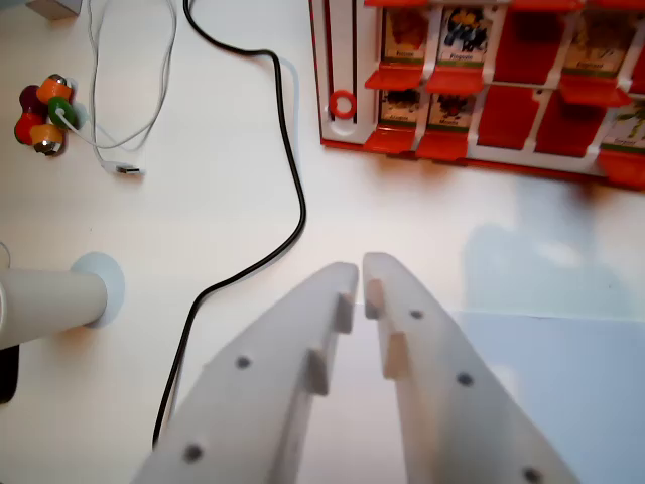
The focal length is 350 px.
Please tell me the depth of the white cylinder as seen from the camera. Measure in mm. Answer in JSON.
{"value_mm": 259}

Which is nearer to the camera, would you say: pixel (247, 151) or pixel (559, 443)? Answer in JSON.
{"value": "pixel (559, 443)"}

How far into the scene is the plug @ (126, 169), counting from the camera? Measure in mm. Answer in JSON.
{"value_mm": 316}

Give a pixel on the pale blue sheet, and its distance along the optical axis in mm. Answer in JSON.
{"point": [564, 363], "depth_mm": 203}

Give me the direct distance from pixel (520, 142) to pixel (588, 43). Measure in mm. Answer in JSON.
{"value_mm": 57}

